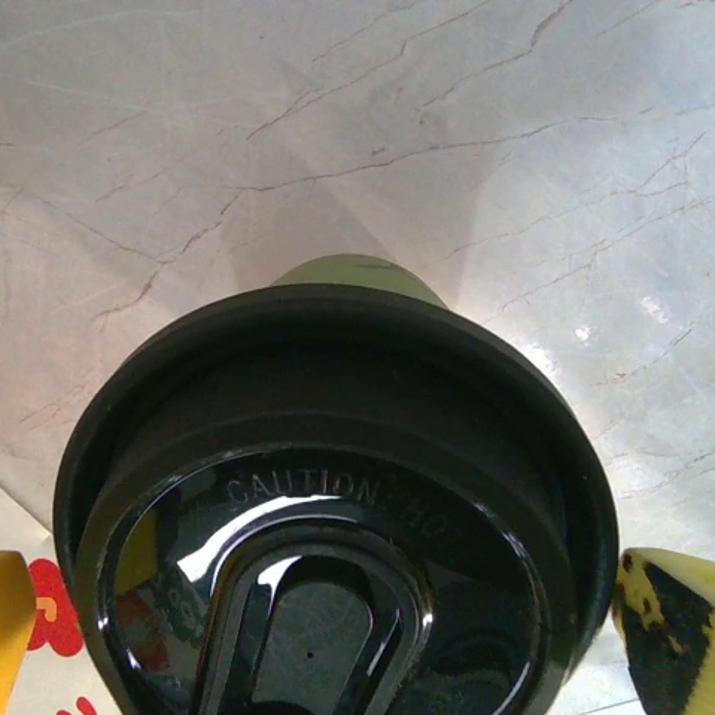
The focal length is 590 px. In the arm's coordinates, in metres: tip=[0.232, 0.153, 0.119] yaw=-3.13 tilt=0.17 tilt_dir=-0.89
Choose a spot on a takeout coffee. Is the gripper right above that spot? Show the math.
Takeout coffee: pixel (334, 492)
Going straight down, the gripper lands at: (321, 580)
Error right in the picture ≈ 0.002 m
Error up in the picture ≈ 0.021 m
Picture right, in the arm's axes = (cos(yaw), sin(yaw)) = (cos(-3.13), sin(-3.13)) = (-1.000, -0.012)
Picture up, in the arm's axes = (-sin(yaw), cos(yaw)) = (0.012, -1.000)
Move = error right × picture right + error up × picture up = 0.002 × (-1.000, -0.012) + 0.021 × (0.012, -1.000) = (-0.002, -0.021) m
New position = tip + move = (0.232, 0.153) + (-0.002, -0.021) = (0.230, 0.132) m
Length of the move = √((-0.002)² + (-0.021)²) = 0.021 m
Lined up (within 0.02 m)? 0.021 ≥ 0.02, so no
